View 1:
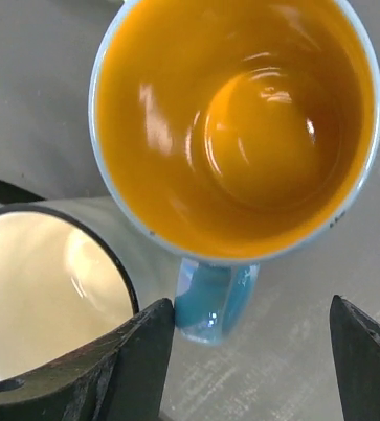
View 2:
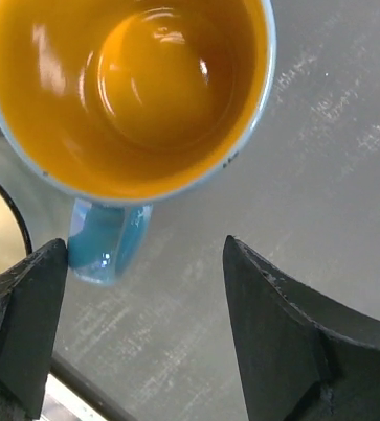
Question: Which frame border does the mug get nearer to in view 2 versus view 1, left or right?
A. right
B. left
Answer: B. left

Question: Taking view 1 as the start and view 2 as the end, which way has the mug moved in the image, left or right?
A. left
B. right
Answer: A. left

